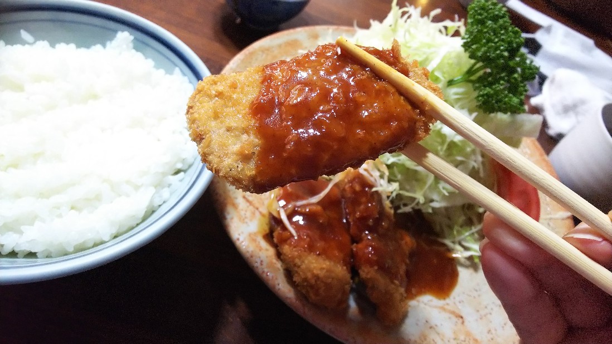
Q1. From the camera's point of view, which is nearer: the fried pork cutlet at column 304, row 117 or the tomato slice at column 517, row 191? Tell me briefly.
A1. Looks like the fried pork cutlet.

Q2. Is the spot at column 227, row 156 at a shallower depth than the spot at column 361, row 185?
A2. Yes

Q3. Checking: how far is the second pork cutlet piece at column 378, row 247 from my camera right now in centimeters? A rough figure will do. Tell me briefly.
A3. It's about 19 cm away.

Q4. Give me the depth of the spot at column 80, row 102. Measure in centimeters. A rough figure will do. Tell me briefly.
A4. The spot at column 80, row 102 sits about 20 cm away.

